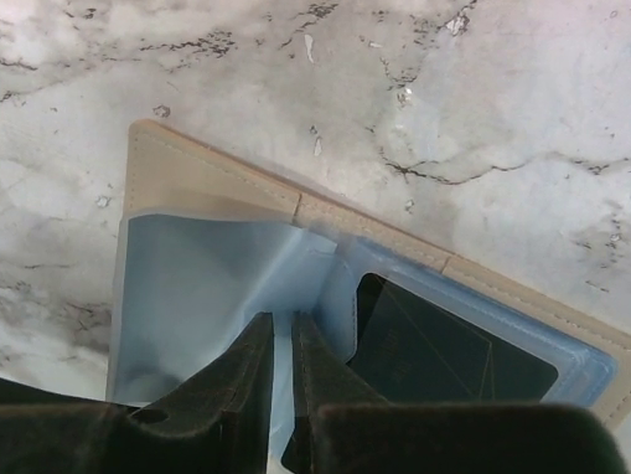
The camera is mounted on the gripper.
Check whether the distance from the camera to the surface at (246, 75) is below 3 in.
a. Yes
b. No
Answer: b.
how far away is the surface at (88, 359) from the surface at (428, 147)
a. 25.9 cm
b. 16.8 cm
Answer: b.
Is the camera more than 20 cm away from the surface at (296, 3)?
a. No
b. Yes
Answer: a.
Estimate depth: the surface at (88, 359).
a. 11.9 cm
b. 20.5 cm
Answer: b.
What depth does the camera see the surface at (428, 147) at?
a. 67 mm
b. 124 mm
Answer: b.
